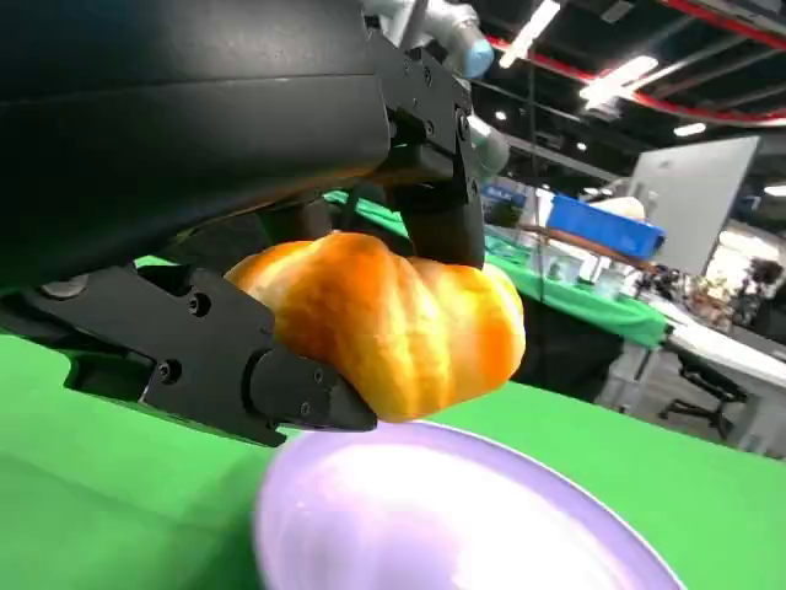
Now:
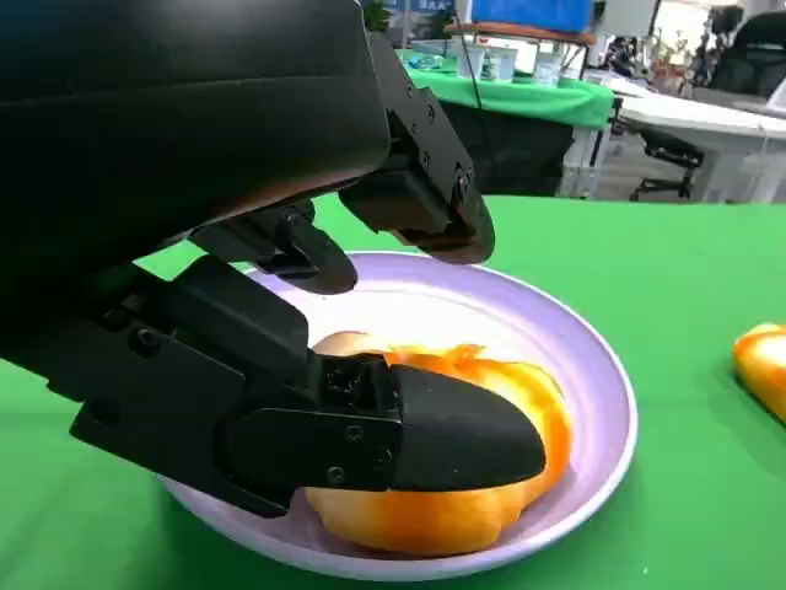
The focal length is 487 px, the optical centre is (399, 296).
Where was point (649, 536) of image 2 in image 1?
out of view
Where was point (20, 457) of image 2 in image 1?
[129, 553]
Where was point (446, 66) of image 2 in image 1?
[516, 257]
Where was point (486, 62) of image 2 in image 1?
[555, 263]
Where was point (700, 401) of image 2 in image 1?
out of view
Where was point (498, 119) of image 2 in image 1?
[555, 316]
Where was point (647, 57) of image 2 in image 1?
[687, 284]
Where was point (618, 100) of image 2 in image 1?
[670, 326]
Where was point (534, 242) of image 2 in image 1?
[594, 453]
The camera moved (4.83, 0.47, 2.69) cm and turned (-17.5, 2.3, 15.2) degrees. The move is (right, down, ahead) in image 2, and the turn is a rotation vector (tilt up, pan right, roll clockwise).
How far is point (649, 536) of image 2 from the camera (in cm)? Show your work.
In image 1: out of view, so can't triangulate
Estimated depth ≈ 15.7 cm
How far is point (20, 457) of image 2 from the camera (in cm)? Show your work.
In image 1: (129, 553)
Lens distortion: small
Without the rotation = (129, 553) rotated by (17.5, -2.3, -15.2) degrees = (189, 445)
Shift in x = 189 − 20 = 169 px
Pixels from centre = 189 − 399 = -210 px
Depth = (focal length × move right − pixels from centre × move ahead) ÷ shift = (487 × 4.83 − (-210) × 2.69) ÷ 169 = (2352.21 − (-564.9)) ÷ 169 = 2917.11 ÷ 169 = 17.3 cm
